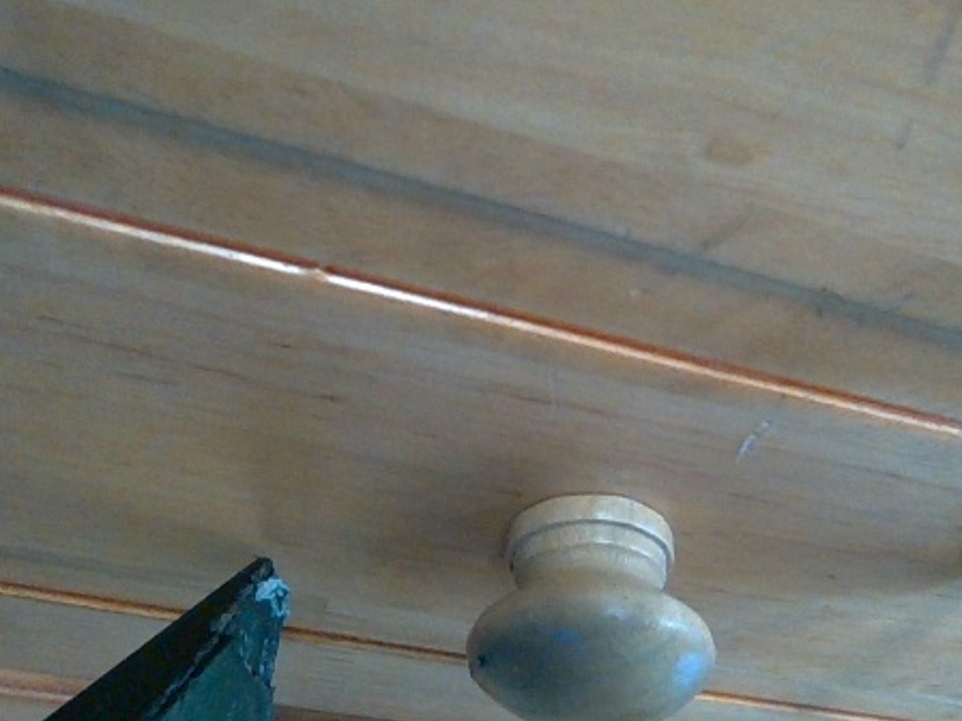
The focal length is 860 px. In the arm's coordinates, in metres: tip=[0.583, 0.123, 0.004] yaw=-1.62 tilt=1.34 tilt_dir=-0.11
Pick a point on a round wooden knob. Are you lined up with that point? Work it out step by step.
Round wooden knob: at (591, 634)
Where the gripper would land if lowered straight down: (616, 579)
Gap right in the image ≈ -0.007 m
Gap up in the image ≈ -0.015 m
Image right, in the arm's axes = (cos(yaw), sin(yaw)) = (cos(-1.62), sin(-1.62)) = (-0.049, -0.999)
Image up, in the arm's axes = (-sin(yaw), cos(yaw)) = (0.999, -0.049)
Move = gap right × image right + gap up × image up = -0.007 × (-0.049, -0.999) + (-0.015) × (0.999, -0.049) = (-0.015, 0.008) m
Target = tip + move = (0.583, 0.123) + (-0.015, 0.008) = (0.568, 0.131) m
Length of the move = √((-0.015)² + 0.008²) = 0.017 m
Lined up (within 0.02 m)? 0.017 < 0.02, so yes
